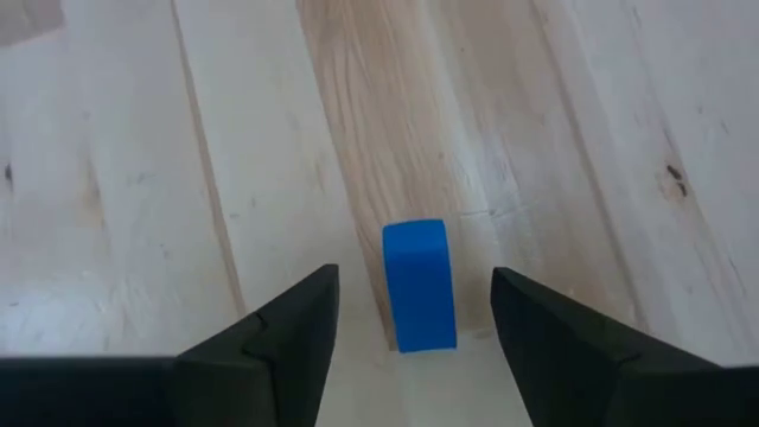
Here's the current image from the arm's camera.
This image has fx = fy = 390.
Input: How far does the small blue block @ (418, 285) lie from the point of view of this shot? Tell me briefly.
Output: The small blue block @ (418, 285) is at a depth of 10.5 centimetres.
